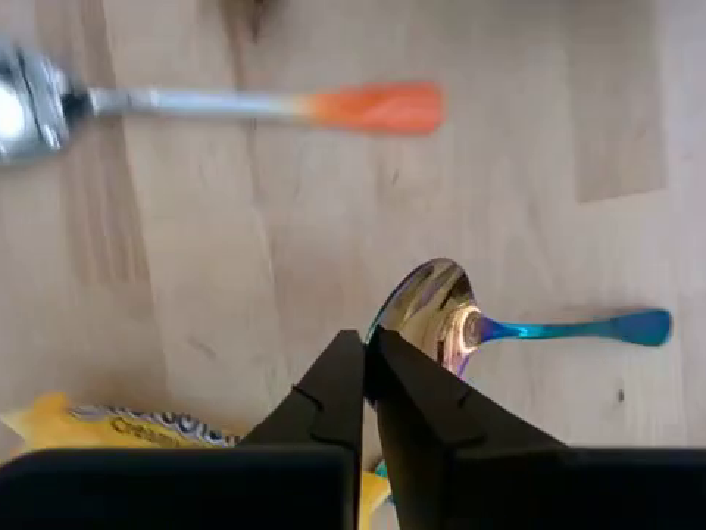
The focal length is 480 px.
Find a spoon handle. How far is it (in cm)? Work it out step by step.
Pixel: (396, 108)
Endpoints: (91, 108), (441, 108)
Apparent size = 441 - 91 = 350 px
True size ~ 13.7 cm
Depth = focal length * true size / apparent size = 480 * 13.7 / 350 = 18.8 cm
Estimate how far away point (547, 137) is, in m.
0.21
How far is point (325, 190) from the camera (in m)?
0.19
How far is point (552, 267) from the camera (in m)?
0.21
